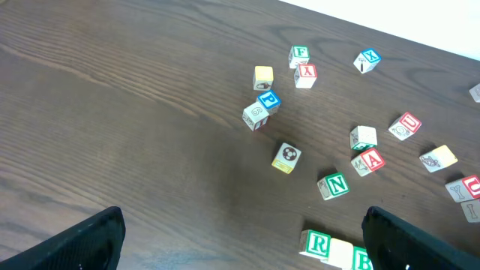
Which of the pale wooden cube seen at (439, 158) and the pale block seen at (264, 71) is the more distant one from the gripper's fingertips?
The pale wooden cube
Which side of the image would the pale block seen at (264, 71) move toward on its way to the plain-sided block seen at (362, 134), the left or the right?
Right
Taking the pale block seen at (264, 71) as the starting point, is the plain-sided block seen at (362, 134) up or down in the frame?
Down
